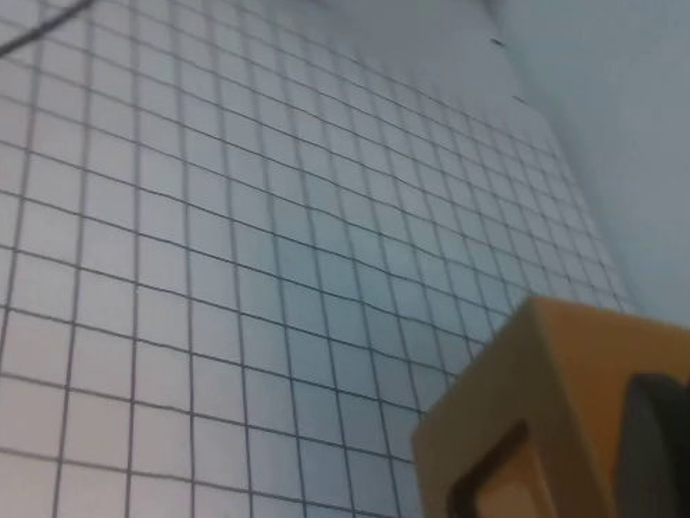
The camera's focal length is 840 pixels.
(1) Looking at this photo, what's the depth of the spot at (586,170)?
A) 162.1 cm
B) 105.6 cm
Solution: B) 105.6 cm
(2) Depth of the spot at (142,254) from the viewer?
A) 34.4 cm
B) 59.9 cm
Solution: B) 59.9 cm
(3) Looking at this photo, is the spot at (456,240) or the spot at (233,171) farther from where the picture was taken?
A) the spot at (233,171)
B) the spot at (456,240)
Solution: B) the spot at (456,240)
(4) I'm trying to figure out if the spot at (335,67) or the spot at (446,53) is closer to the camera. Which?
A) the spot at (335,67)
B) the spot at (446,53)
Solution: A) the spot at (335,67)
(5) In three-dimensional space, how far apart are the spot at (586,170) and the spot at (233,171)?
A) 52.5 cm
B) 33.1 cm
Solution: A) 52.5 cm
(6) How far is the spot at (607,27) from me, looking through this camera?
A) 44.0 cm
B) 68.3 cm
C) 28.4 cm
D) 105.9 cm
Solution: D) 105.9 cm
